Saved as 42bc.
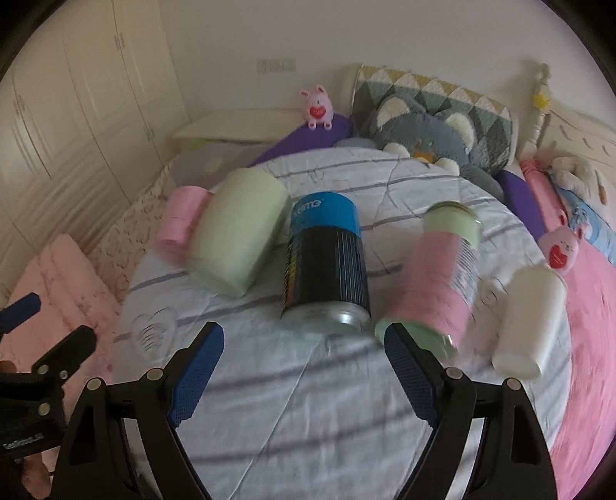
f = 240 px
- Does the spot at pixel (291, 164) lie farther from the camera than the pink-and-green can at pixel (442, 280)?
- yep
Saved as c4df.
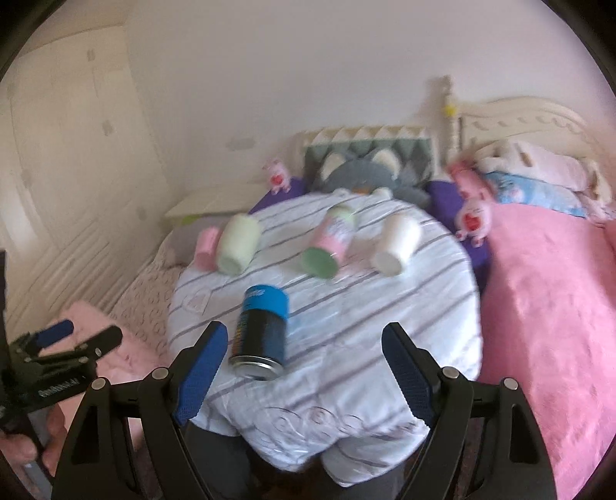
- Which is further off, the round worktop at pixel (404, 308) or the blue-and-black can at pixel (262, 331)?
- the round worktop
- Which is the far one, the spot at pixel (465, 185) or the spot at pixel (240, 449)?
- the spot at pixel (465, 185)
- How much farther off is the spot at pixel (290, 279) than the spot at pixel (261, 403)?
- ~15.8 centimetres
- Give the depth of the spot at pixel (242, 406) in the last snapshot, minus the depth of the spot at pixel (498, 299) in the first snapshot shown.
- 6.2 centimetres
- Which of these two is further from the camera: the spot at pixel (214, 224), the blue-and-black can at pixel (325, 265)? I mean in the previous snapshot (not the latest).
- the spot at pixel (214, 224)
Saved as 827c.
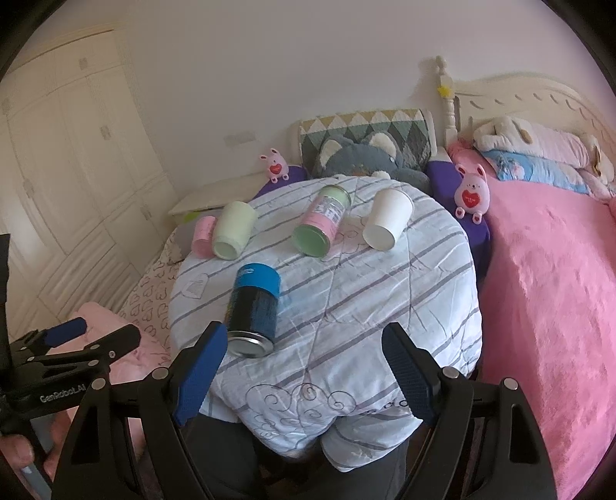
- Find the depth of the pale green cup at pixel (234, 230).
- ~42.5 centimetres
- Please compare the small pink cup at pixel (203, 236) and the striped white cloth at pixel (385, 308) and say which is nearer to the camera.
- the striped white cloth
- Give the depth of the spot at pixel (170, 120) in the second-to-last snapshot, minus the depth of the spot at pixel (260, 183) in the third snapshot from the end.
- 125.4 centimetres
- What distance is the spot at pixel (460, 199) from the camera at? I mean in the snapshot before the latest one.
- ~76.7 centimetres
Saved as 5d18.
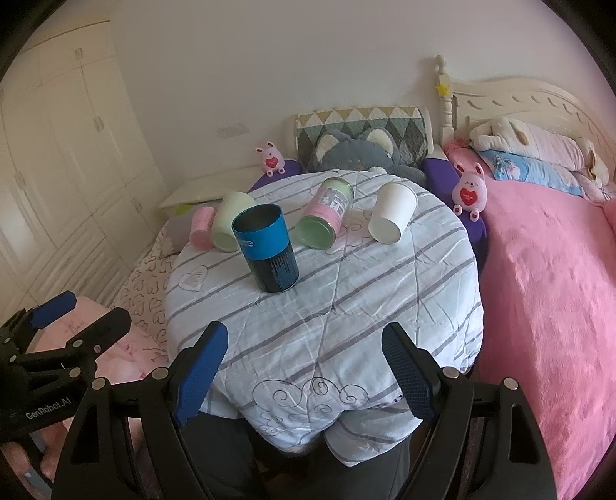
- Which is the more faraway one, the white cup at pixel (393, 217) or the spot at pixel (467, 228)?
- the spot at pixel (467, 228)
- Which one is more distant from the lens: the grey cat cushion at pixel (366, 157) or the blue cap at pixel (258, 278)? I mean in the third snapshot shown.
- the grey cat cushion
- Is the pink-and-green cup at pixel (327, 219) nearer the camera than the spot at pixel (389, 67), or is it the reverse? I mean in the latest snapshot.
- the pink-and-green cup at pixel (327, 219)
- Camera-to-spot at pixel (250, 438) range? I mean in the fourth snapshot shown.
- ~39.6 centimetres
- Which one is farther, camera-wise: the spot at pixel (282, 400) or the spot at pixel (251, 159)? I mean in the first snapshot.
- the spot at pixel (251, 159)
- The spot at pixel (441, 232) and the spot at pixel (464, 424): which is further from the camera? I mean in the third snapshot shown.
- the spot at pixel (441, 232)
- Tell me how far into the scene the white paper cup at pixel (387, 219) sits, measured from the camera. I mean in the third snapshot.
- ~32.8 centimetres
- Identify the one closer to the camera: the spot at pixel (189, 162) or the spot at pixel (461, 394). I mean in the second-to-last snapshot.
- the spot at pixel (461, 394)
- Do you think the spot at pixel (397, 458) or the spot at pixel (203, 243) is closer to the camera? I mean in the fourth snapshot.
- the spot at pixel (397, 458)
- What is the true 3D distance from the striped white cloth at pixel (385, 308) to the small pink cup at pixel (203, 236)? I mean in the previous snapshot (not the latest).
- ~36.2 centimetres
